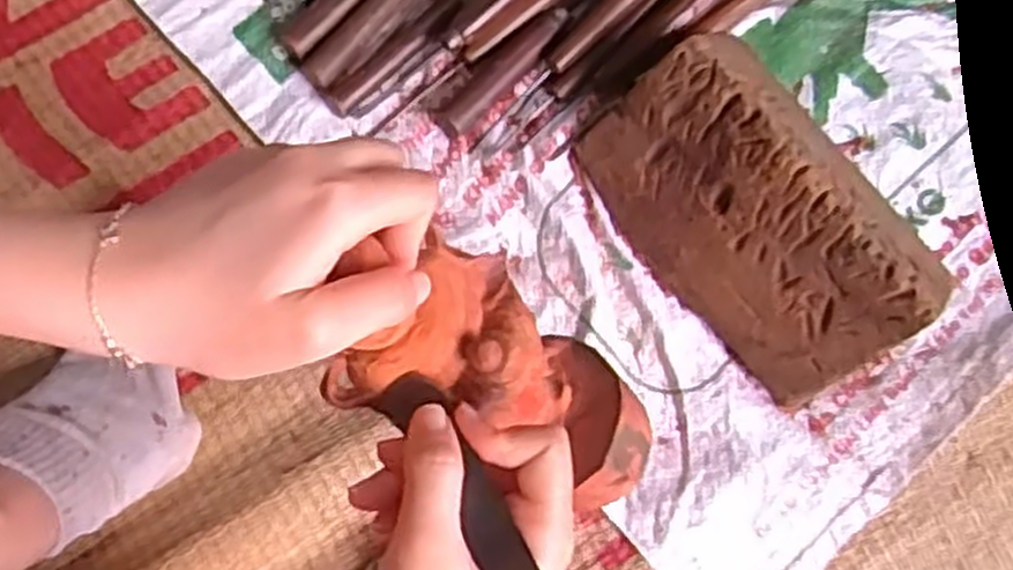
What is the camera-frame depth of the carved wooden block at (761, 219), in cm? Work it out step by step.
Edge pixels: (635, 81), (882, 355)
True size across the view ≈ 21.5 cm
Size in the image = √((882 - 635)² + (355 - 81)²) = 369 px
Focal length ≈ 920 px
Depth = focal length × true size / size in the image = 920 × 21.5 / 369 = 53.6 cm
